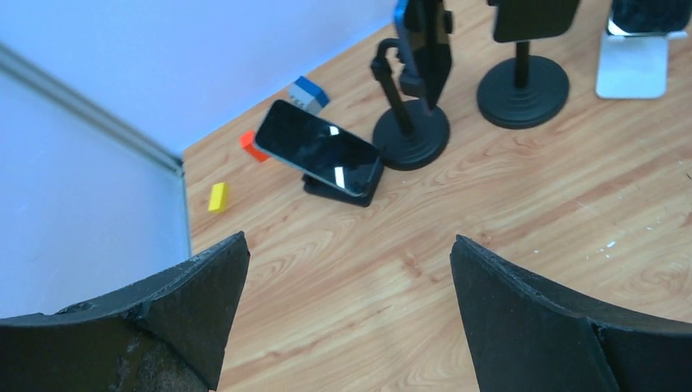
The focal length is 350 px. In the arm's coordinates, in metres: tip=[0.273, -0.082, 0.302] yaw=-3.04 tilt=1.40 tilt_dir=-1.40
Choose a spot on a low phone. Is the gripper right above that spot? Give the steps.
Low phone: at (318, 154)
Where the gripper would land: (453, 333)
Offset right in the picture ≈ -0.118 m
Offset up in the picture ≈ 0.196 m
Picture right, in the arm's axes = (cos(yaw), sin(yaw)) = (cos(-3.04), sin(-3.04)) = (-0.995, -0.101)
Picture up, in the arm's axes = (-sin(yaw), cos(yaw)) = (0.101, -0.995)
Move = offset right × picture right + offset up × picture up = -0.118 × (-0.995, -0.101) + 0.196 × (0.101, -0.995) = (0.137, -0.183) m
Goal = tip + move = (0.273, -0.082) + (0.137, -0.183) = (0.410, -0.265) m
Distance to move = √(0.137² + (-0.183)²) = 0.229 m
Lined up (within 0.02 m)? 0.229 ≥ 0.02, so no
